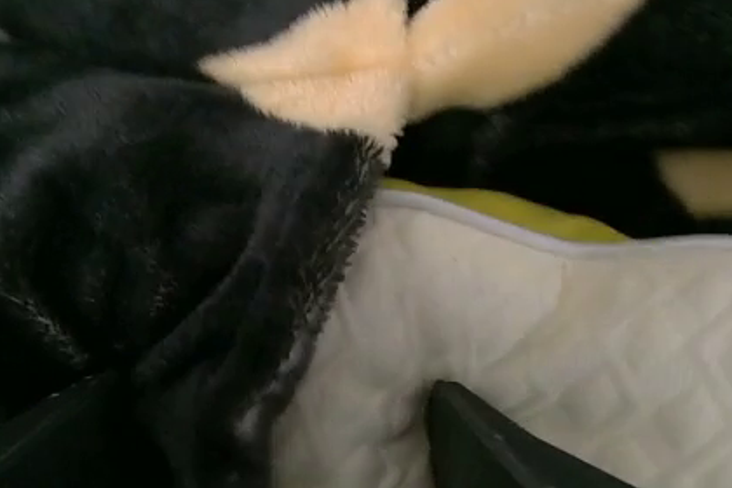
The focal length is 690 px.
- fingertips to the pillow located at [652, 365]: 8 cm
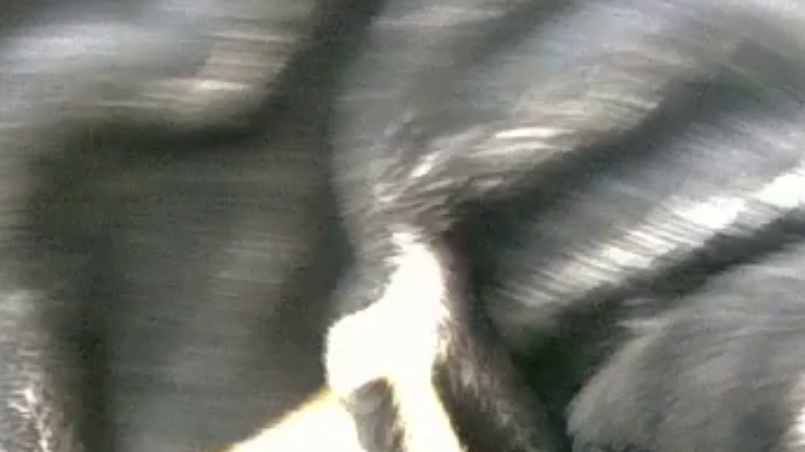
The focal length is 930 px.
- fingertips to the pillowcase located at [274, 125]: 5 cm
